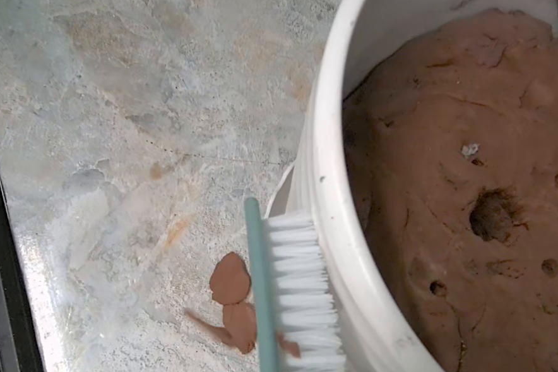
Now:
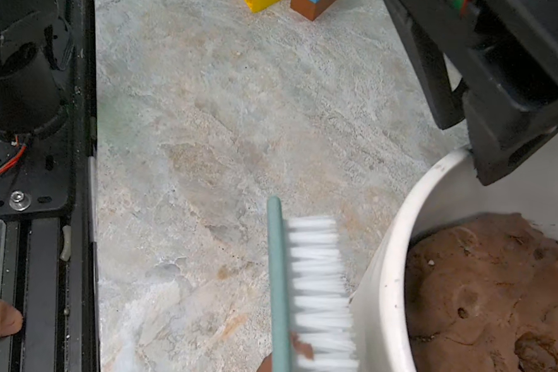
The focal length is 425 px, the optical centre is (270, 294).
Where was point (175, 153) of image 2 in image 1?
[73, 27]
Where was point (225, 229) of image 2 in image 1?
[150, 118]
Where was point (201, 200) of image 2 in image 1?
[116, 85]
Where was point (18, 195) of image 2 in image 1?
out of view
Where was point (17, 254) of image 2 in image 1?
out of view
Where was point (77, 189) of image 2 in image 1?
out of view
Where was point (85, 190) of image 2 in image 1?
out of view
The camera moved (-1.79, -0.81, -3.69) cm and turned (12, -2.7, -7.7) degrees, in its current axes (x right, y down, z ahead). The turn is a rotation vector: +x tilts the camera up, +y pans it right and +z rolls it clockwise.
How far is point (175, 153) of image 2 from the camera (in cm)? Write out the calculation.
Match in image 1: (73, 27)
Lens distortion: small, but non-square pixels can throw off triangulation
Estimated depth ≈ 34.7 cm
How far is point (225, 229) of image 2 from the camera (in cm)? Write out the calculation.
Match in image 1: (150, 118)
Lens distortion: small, but non-square pixels can throw off triangulation
Estimated depth ≈ 33.3 cm
